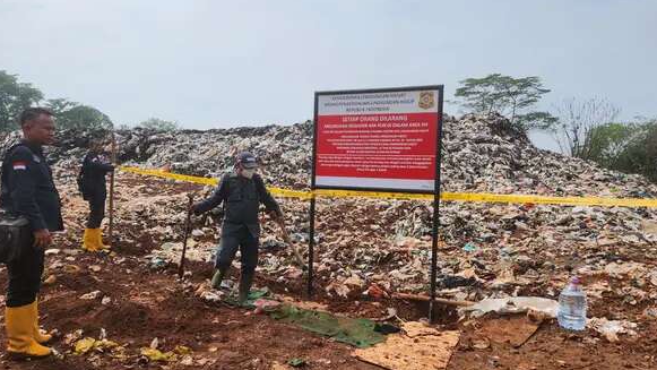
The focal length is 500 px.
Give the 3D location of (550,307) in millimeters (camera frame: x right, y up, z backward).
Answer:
(2048, -1128, -4569)

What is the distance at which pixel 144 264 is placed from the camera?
6.83m

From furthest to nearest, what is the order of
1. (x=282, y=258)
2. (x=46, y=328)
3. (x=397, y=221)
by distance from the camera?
(x=397, y=221) > (x=282, y=258) > (x=46, y=328)

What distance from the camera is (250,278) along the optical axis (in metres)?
5.37

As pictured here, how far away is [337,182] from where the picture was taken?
5499 millimetres

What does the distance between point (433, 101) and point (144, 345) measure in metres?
3.42

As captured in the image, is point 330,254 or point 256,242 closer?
point 256,242

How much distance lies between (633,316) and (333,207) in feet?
22.8

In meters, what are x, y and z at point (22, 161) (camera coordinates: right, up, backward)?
(-2.22, 0.17, -3.65)

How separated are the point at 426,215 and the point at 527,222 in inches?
67.2

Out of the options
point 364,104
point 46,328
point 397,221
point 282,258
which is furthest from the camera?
point 397,221

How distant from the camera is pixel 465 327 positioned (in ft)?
15.0

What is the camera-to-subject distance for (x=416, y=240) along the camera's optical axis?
25.7ft

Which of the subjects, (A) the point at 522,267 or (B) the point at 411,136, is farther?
(A) the point at 522,267

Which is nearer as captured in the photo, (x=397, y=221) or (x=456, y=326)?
(x=456, y=326)

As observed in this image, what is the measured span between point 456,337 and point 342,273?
244 cm

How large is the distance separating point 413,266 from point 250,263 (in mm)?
2316

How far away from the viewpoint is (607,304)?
4.77 metres

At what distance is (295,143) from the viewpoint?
18.1 metres

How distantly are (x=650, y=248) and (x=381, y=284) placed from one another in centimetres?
370

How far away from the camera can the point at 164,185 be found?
47.5ft

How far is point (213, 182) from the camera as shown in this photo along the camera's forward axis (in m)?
9.11

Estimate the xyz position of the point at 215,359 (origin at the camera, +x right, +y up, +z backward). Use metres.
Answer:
(-0.88, -1.35, -3.89)
